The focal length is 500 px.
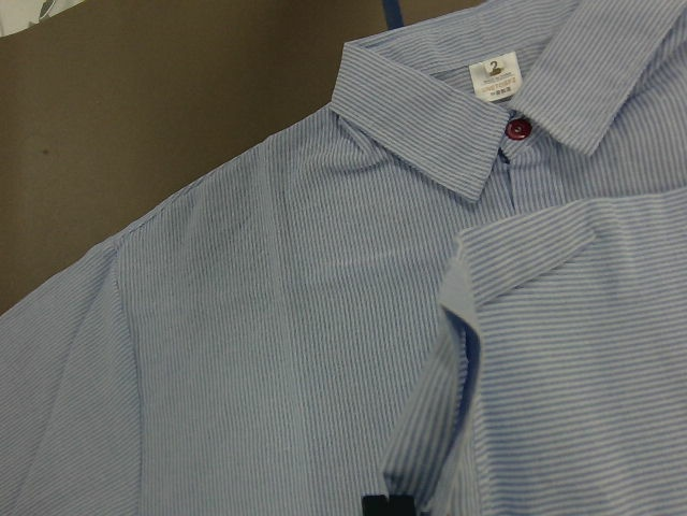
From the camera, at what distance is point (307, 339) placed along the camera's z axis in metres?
0.28

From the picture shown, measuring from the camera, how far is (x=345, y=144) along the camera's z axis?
0.973ft

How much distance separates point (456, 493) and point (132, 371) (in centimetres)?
23.2

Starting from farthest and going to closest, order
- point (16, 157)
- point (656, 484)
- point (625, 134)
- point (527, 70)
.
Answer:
point (16, 157), point (527, 70), point (625, 134), point (656, 484)

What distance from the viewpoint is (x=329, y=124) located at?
1.002ft

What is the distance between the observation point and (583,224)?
246 mm

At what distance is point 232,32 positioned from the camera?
0.34 m

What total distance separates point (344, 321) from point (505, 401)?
94 millimetres

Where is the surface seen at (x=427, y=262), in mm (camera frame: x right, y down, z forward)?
(45, 4, 270)

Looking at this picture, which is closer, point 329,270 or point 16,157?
point 329,270

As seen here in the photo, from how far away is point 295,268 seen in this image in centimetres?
29.4

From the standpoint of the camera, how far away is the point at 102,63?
375 mm

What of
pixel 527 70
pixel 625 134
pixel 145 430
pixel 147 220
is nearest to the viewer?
pixel 625 134

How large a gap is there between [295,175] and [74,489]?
0.25m

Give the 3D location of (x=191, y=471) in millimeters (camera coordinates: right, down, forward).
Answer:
(-91, 127, 293)

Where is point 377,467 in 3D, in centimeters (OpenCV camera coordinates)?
(1.7, 11.0, 25.9)

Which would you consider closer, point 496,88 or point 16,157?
point 496,88

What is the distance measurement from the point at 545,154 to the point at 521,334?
95 millimetres

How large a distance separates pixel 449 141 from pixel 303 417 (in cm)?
17.3

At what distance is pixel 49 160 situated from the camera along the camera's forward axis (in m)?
0.38

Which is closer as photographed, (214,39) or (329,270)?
(329,270)

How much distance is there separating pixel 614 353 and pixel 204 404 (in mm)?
226

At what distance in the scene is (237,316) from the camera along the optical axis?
303 mm
